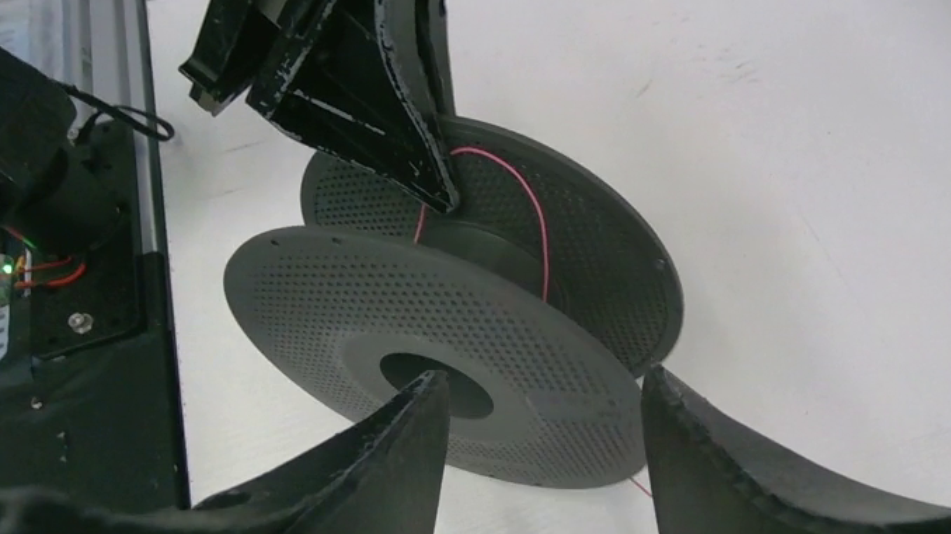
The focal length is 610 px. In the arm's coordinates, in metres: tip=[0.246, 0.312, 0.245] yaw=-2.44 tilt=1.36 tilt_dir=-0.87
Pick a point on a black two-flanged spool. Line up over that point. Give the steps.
Black two-flanged spool: at (365, 309)
Where the gripper would land: (555, 518)
Error right in the image ≈ -0.066 m
Error up in the image ≈ 0.046 m
Image right, in the arm's axes = (cos(yaw), sin(yaw)) = (cos(-2.44), sin(-2.44)) = (-0.764, -0.645)
Image up, in the arm's axes = (-sin(yaw), cos(yaw)) = (0.645, -0.764)
Move = error right × image right + error up × image up = -0.066 × (-0.764, -0.645) + 0.046 × (0.645, -0.764) = (0.080, 0.007) m
New position = tip + move = (0.246, 0.312) + (0.080, 0.007) = (0.326, 0.319) m
Length of the move = √(0.080² + 0.007²) = 0.080 m
Lined up already (within 0.02 m)? 0.080 ≥ 0.02, so no
